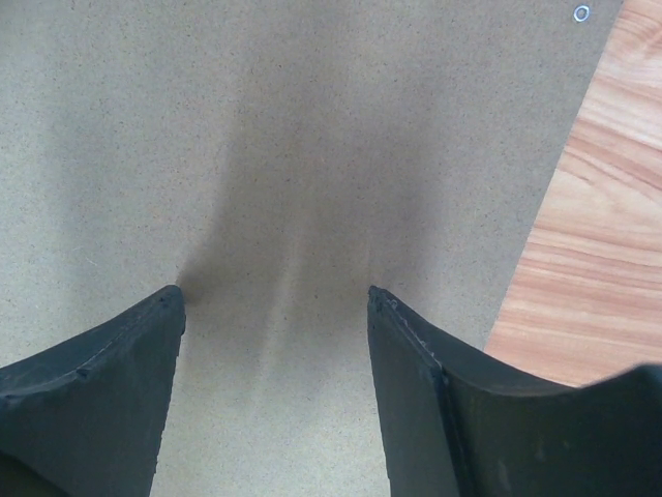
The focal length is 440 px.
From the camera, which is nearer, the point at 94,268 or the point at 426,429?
the point at 426,429

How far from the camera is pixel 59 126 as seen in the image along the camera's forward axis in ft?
0.424

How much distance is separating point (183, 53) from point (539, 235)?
0.132 m

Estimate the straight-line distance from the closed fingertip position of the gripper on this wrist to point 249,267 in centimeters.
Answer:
1.3

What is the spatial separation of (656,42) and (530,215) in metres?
0.063

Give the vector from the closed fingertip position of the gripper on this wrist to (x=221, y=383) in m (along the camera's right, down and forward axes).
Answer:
(-0.021, 0.033, 0.014)

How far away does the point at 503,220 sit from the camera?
158mm

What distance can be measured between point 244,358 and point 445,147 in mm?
101

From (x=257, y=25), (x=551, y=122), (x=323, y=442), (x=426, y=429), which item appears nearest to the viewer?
(x=426, y=429)

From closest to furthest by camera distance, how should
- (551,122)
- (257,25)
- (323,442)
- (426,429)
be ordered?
1. (426,429)
2. (257,25)
3. (551,122)
4. (323,442)

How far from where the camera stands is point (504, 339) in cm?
17.1

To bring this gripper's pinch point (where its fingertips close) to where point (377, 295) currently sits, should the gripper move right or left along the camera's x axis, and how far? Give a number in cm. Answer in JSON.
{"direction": "right", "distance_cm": 3.4}

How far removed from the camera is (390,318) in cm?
11.5

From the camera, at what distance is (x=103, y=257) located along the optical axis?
143mm

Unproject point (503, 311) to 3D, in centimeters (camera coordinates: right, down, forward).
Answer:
(6.2, 2.3, 16.8)

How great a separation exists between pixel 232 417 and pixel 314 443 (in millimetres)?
35

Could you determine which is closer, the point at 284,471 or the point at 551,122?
the point at 551,122

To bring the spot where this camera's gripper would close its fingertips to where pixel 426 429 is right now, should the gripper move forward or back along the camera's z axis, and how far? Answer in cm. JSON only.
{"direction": "back", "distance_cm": 6.3}

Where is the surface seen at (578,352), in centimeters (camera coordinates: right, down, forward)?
(9.4, 4.0, 17.7)

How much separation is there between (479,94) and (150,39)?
0.336 feet

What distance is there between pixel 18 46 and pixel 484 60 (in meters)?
0.141

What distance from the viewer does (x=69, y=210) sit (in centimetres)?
13.7

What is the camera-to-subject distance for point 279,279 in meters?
0.153

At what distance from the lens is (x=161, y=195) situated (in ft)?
0.458

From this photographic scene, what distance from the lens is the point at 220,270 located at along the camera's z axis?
0.491ft

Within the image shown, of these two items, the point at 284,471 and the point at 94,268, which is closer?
the point at 94,268

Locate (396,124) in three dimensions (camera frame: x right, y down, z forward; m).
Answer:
(0.021, -0.039, 0.143)
